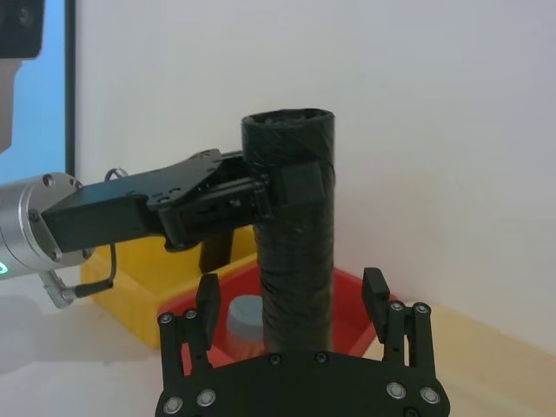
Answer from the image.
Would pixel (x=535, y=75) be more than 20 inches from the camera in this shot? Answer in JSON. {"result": false}
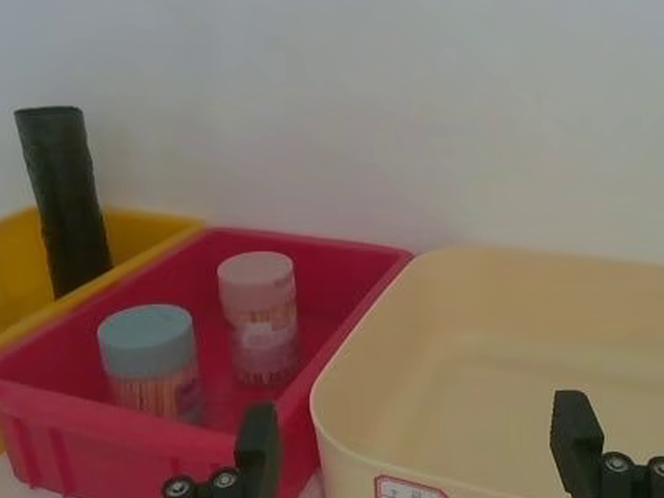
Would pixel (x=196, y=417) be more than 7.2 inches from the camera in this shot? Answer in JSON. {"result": true}
